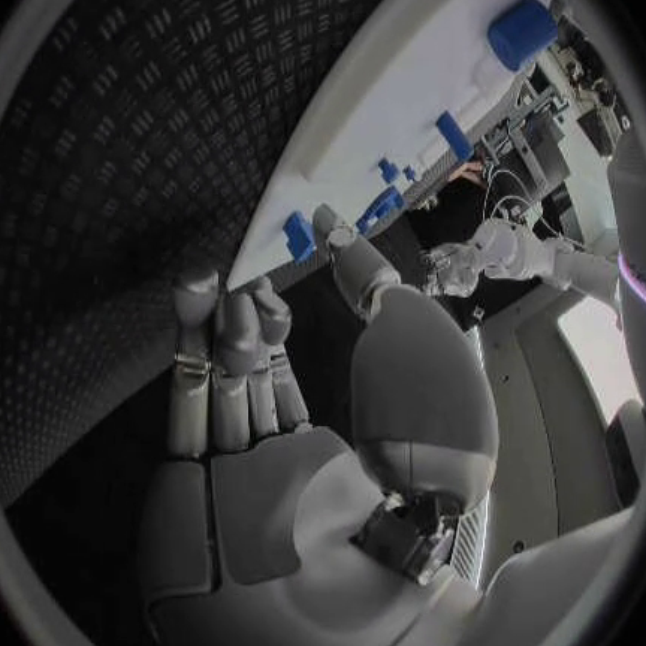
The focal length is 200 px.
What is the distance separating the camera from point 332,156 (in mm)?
82

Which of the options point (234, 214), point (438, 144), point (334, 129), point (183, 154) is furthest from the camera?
point (438, 144)

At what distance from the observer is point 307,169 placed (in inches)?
3.24

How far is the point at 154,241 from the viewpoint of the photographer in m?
0.062

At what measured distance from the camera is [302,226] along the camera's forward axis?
0.132m

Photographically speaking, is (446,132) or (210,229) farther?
(446,132)

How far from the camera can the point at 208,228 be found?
8.7 cm

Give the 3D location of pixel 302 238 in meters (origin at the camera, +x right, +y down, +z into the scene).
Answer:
(-0.013, -0.046, 0.132)

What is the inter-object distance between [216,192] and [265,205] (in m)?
0.035

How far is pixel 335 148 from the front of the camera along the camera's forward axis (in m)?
0.078

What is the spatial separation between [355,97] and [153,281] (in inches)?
4.50

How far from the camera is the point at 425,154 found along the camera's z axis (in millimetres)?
193

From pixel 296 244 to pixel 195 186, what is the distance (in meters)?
0.080

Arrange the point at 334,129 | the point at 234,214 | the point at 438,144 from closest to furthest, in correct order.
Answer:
the point at 334,129 < the point at 234,214 < the point at 438,144

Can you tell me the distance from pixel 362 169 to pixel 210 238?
0.108 metres

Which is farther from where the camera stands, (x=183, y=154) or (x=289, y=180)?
(x=289, y=180)

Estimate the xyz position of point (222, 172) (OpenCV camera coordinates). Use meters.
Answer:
(-0.040, -0.049, 0.066)

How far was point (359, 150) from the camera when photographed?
0.096 metres

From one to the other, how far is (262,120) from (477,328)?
11.601ft

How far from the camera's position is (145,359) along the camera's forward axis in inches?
5.05

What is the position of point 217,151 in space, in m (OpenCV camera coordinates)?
(-0.038, -0.050, 0.056)

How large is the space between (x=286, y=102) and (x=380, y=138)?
0.211 feet

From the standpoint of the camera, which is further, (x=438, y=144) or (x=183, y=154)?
(x=438, y=144)
